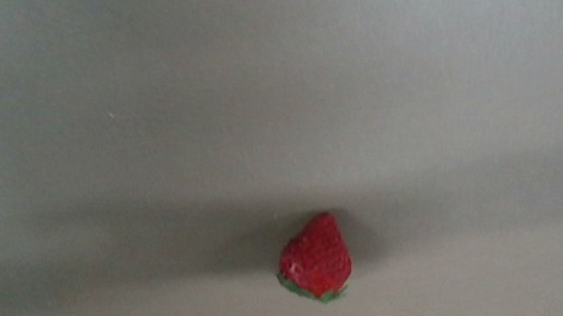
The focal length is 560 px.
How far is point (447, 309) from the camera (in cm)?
27.2
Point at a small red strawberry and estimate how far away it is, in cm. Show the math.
Location: (314, 270)
Edges: (294, 237), (345, 287)
Size in the image = sqrt((345 - 294)**2 + (287 - 237)**2) = 71 px
Actual size ~ 3.0 cm
Distance = focal length * actual size / size in the image = 560 * 3.0 / 71 = 23.7 cm
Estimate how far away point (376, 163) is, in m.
0.24
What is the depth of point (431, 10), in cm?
21.7
